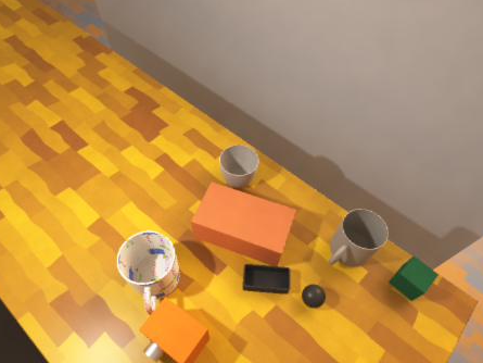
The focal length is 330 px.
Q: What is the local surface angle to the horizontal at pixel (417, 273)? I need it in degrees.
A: Around 0 deg.
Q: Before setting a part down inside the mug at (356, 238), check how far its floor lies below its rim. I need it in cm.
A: Around 8.5cm.
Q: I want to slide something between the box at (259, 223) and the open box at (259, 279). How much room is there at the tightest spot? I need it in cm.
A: Around 0.7cm.
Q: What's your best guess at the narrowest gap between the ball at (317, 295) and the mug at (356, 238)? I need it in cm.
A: Around 4.6cm.
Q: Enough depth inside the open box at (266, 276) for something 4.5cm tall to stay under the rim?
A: No.
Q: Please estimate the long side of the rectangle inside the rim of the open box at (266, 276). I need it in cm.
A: Around 8.2cm.
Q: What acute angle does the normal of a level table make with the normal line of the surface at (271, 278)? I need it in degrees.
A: Around 0 deg.
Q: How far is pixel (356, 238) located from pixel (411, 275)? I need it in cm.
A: Around 12.7cm.
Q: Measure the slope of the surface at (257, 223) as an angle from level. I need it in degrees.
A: Around 0 deg.
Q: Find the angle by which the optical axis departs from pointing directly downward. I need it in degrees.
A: Around 35 deg.
